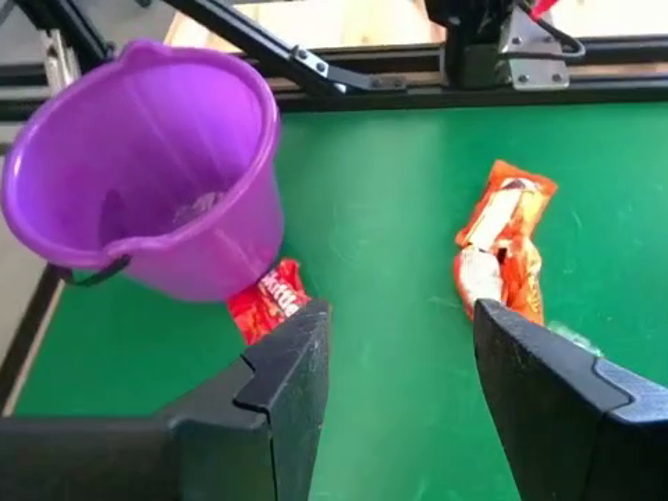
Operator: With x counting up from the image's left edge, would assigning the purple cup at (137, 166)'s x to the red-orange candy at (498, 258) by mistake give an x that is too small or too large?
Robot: too small
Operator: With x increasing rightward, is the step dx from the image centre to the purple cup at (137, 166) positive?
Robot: no
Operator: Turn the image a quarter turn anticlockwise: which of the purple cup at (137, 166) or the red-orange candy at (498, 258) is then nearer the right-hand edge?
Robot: the red-orange candy
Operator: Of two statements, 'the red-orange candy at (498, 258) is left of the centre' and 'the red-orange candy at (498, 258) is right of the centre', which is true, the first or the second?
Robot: the second
